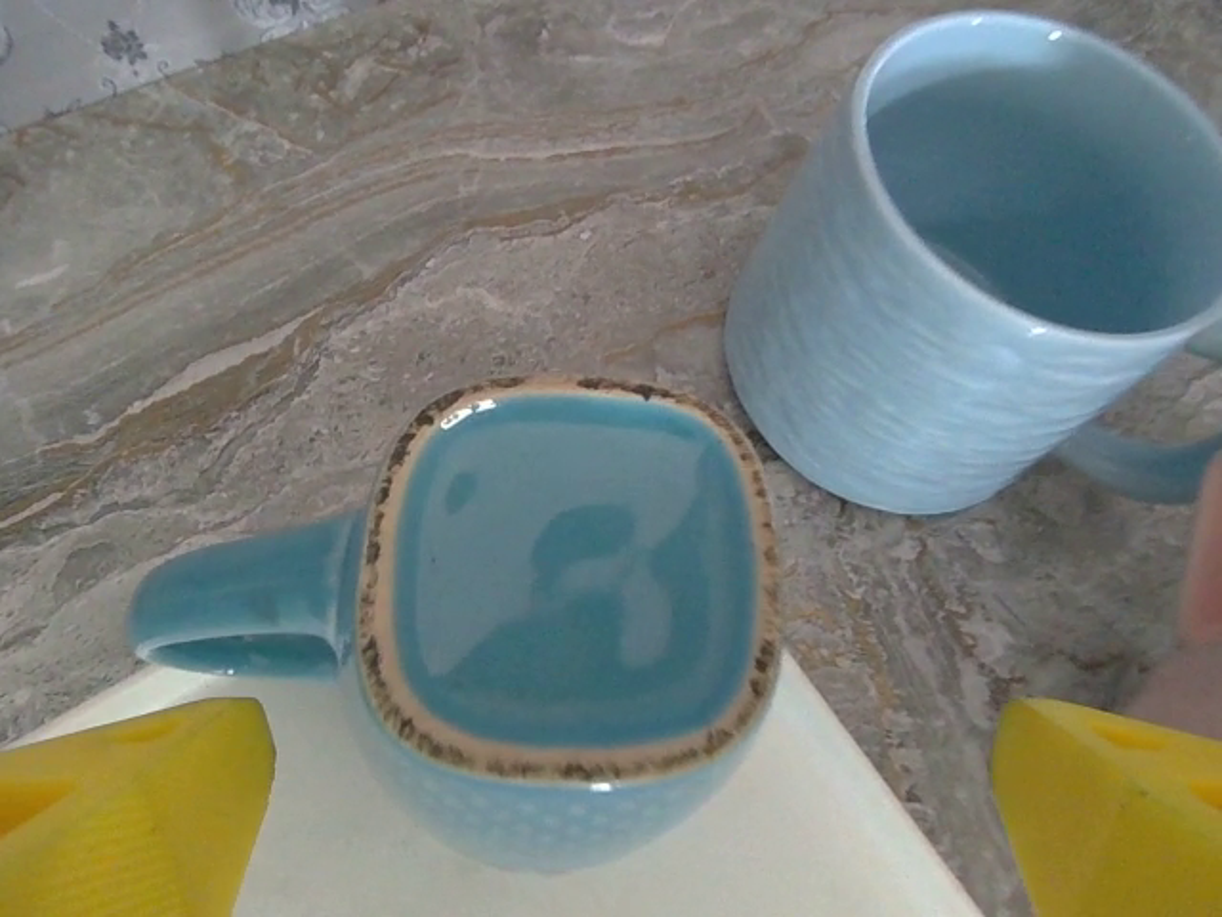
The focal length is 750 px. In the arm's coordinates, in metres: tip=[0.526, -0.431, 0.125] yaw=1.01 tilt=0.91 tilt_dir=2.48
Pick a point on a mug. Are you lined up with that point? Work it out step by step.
Mug: pixel (541, 616)
Spot straight below the gripper: (630, 741)
Offset right in the picture ≈ -0.012 m
Offset up in the picture ≈ 0.013 m
Picture right, in the arm's axes = (cos(yaw), sin(yaw)) = (cos(1.01), sin(1.01)) = (0.532, 0.847)
Picture up, in the arm's axes = (-sin(yaw), cos(yaw)) = (-0.847, 0.532)
Move = offset right * picture right + offset up * picture up = -0.012 * (0.532, 0.847) + 0.013 * (-0.847, 0.532) = (-0.017, -0.003) m
Goal = tip + move = (0.526, -0.431) + (-0.017, -0.003) = (0.509, -0.434) m
Length of the move = sqrt((-0.017)^2 + (-0.003)^2) = 0.017 m
Lined up (within 0.02 m)? 0.017 < 0.02, so yes
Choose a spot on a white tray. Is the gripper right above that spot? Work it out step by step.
White tray: pixel (808, 835)
Spot straight below the gripper: (630, 741)
Offset right in the picture ≈ 0.054 m
Offset up in the picture ≈ -0.012 m
Picture right, in the arm's axes = (cos(yaw), sin(yaw)) = (cos(1.01), sin(1.01)) = (0.532, 0.847)
Picture up, in the arm's axes = (-sin(yaw), cos(yaw)) = (-0.847, 0.532)
Move = offset right * picture right + offset up * picture up = 0.054 * (0.532, 0.847) + (-0.012) * (-0.847, 0.532) = (0.039, 0.039) m
Goal = tip + move = (0.526, -0.431) + (0.039, 0.039) = (0.565, -0.392) m
Length of the move = sqrt(0.039^2 + 0.039^2) = 0.055 m
Lined up (within 0.02 m)? 0.055 >= 0.02, so no
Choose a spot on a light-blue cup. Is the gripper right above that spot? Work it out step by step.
Light-blue cup: pixel (986, 253)
Spot straight below the gripper: (630, 741)
Offset right in the picture ≈ 0.111 m
Offset up in the picture ≈ 0.139 m
Picture right, in the arm's axes = (cos(yaw), sin(yaw)) = (cos(1.01), sin(1.01)) = (0.532, 0.847)
Picture up, in the arm's axes = (-sin(yaw), cos(yaw)) = (-0.847, 0.532)
Move = offset right * picture right + offset up * picture up = 0.111 * (0.532, 0.847) + 0.139 * (-0.847, 0.532) = (-0.059, 0.168) m
Goal = tip + move = (0.526, -0.431) + (-0.059, 0.168) = (0.467, -0.263) m
Length of the move = sqrt((-0.059)^2 + 0.168^2) = 0.178 m
Lined up (within 0.02 m)? 0.178 >= 0.02, so no
